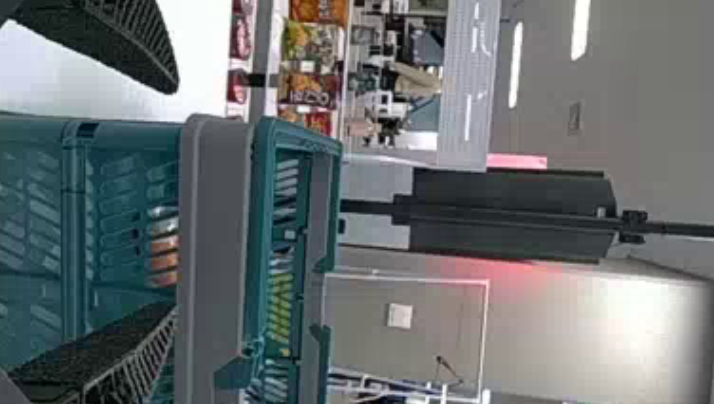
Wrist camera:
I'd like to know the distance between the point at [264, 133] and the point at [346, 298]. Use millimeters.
2125 mm
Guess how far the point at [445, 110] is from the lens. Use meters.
1.609 m
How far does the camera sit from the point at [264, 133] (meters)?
0.265 m
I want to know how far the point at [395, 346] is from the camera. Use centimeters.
228.4 cm
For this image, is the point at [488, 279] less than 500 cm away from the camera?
Yes
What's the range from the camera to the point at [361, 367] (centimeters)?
230.7 cm
